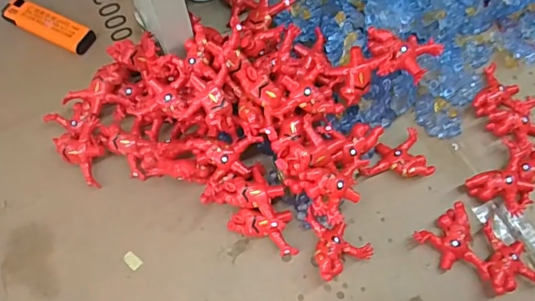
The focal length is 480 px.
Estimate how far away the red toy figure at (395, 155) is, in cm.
33.8
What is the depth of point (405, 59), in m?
0.308
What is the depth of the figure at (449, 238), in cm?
31.2
